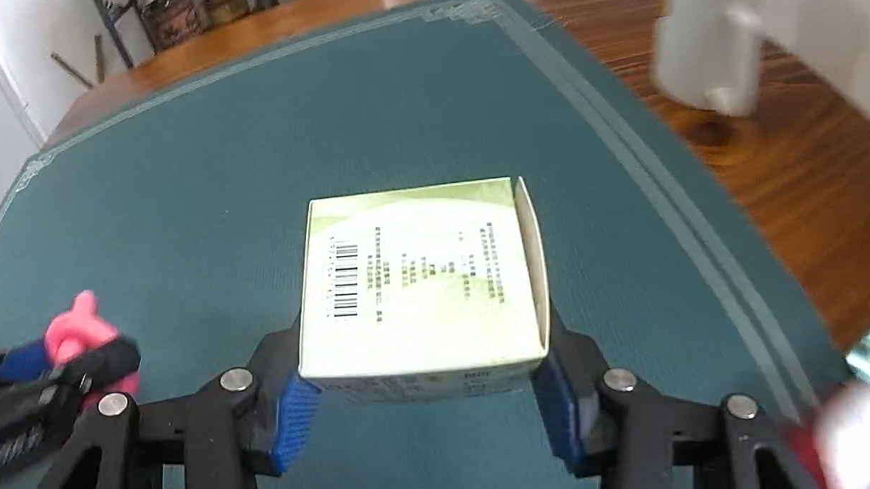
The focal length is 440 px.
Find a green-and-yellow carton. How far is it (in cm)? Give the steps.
Position in the image: (425, 278)
Endpoints: (302, 292), (548, 279)
Size in the image = sqrt((548 - 302)**2 + (292 - 279)**2) = 246 px
Real size ~ 5.4 cm
Distance = focal length * real size / size in the image = 440 * 5.4 / 246 = 9.7 cm
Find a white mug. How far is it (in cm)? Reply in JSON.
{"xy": [709, 40], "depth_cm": 23.4}
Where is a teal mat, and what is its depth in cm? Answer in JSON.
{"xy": [222, 159], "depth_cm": 33.6}
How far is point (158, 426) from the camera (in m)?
0.062
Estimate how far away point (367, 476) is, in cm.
14.8
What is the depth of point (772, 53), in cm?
31.6
